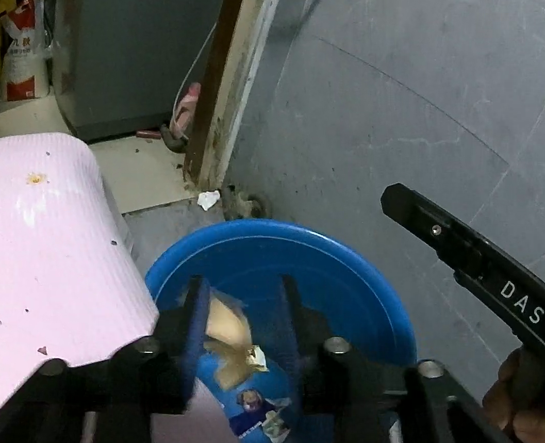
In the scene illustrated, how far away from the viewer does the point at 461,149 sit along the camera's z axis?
50.7 centimetres

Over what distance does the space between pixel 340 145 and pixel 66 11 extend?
1.004m

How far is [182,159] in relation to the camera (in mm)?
1087

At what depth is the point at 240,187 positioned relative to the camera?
1017 millimetres

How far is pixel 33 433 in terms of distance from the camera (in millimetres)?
43

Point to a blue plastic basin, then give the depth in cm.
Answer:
(340, 268), 36.6 cm

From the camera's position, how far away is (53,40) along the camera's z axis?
3.116ft

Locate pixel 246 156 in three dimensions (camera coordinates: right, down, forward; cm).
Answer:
(-7.8, -20.0, 95.1)

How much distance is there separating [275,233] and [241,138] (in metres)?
0.596

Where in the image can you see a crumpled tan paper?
(232,336)

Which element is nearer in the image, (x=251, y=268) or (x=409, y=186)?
(x=251, y=268)

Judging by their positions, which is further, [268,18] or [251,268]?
[268,18]

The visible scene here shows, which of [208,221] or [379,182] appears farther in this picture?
[208,221]

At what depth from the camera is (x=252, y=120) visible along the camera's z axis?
2.827 feet

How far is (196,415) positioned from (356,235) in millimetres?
678

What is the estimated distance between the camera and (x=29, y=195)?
16.3cm

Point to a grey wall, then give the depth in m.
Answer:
[443,63], 0.480 m

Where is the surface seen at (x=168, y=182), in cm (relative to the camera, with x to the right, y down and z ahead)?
(-33.7, -12.5, 98.3)

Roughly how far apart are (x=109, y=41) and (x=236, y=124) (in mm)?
485

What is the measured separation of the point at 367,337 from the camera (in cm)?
33.0
